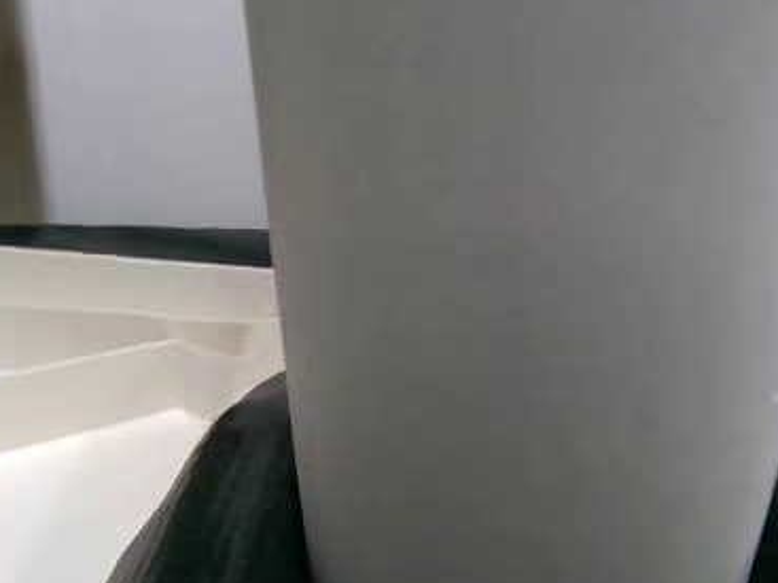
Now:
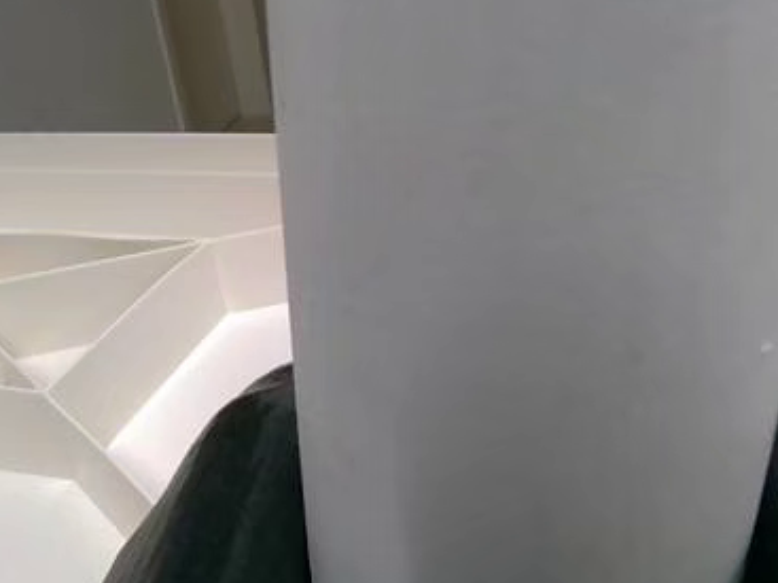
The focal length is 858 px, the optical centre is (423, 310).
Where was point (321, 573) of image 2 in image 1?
moved
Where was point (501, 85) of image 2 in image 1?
out of view
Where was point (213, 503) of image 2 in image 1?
on the gripper
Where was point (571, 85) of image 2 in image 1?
out of view
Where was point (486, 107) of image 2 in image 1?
out of view
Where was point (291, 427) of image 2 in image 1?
on the gripper
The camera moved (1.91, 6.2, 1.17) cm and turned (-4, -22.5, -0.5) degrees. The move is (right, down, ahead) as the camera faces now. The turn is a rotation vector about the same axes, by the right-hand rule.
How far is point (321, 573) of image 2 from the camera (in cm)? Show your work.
Match in image 1: it moved, so can't triangulate
Depth ≈ 6.4 cm
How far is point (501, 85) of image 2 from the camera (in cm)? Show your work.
Match in image 1: out of view, so can't triangulate
Depth ≈ 5.0 cm
